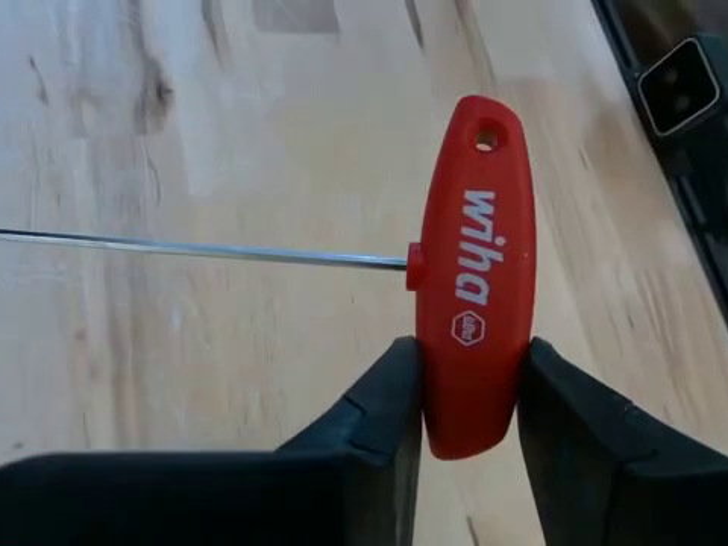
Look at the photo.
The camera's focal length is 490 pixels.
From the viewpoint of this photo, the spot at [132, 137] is 22.6 cm away.
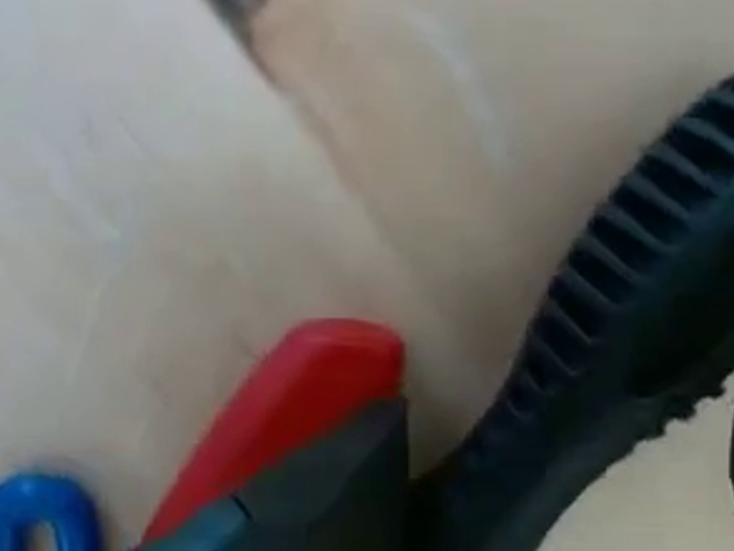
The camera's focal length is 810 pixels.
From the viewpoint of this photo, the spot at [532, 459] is 9.5 cm away.
